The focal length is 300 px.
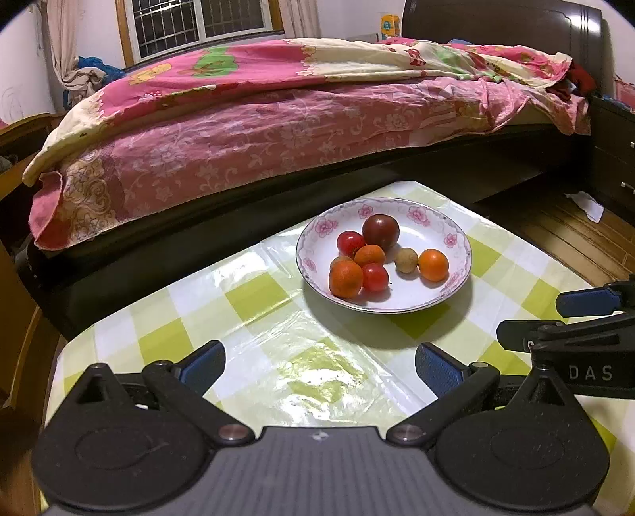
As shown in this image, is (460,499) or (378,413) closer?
(460,499)

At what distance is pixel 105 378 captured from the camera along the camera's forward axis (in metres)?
0.07

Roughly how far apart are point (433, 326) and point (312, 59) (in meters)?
0.42

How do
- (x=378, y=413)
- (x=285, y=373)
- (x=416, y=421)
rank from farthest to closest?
1. (x=285, y=373)
2. (x=378, y=413)
3. (x=416, y=421)

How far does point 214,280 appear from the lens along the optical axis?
12.74 inches

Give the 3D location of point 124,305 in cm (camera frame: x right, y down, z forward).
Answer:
(-24.9, 4.0, 32.0)

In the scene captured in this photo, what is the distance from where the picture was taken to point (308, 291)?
1.000 ft

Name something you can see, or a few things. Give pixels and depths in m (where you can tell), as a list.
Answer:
- tablecloth [318, 369]: 0.236 m
- dark tomato [380, 230]: 0.303 m
- dark cabinet [611, 158]

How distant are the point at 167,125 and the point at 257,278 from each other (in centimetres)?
21.8

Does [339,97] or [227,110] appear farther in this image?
[339,97]

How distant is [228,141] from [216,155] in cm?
2.2

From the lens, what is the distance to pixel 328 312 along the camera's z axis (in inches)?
11.08

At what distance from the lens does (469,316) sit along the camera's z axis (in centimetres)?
25.3

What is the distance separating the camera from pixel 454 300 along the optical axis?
0.888 feet

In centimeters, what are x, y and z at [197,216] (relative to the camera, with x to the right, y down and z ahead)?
(-14.7, -7.0, 33.4)

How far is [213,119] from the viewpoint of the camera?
1.002 ft

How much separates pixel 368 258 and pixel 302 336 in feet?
0.32

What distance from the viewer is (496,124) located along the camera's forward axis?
0.47 meters
